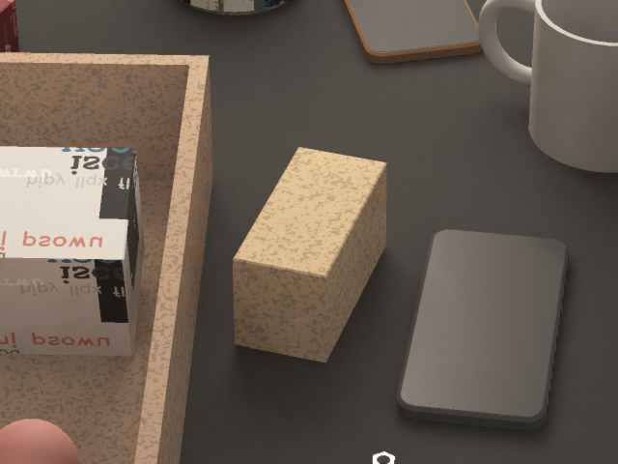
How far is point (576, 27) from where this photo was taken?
1.414m

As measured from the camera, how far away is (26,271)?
3.952 ft

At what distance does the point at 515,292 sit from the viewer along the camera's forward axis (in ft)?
4.197

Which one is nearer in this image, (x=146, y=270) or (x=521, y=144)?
(x=146, y=270)

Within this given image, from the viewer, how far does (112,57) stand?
1.331 metres

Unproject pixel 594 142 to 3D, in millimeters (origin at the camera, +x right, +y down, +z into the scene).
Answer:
(150, -47, 1367)

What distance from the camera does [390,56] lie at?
1460mm

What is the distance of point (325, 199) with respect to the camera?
126.7 centimetres

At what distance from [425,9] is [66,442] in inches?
17.75

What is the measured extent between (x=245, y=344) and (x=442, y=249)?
0.119 metres

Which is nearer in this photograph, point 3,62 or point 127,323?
point 127,323

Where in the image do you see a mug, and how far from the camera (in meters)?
(566, 76), 1.353 meters

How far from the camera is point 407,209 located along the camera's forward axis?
1.351 m

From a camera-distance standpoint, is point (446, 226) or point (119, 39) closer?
point (446, 226)

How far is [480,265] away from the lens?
1.297 m

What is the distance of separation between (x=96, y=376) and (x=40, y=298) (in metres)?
0.048

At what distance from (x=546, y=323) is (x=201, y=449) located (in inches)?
7.23

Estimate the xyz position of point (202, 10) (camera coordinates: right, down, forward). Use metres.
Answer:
(-0.062, -0.128, 1.510)
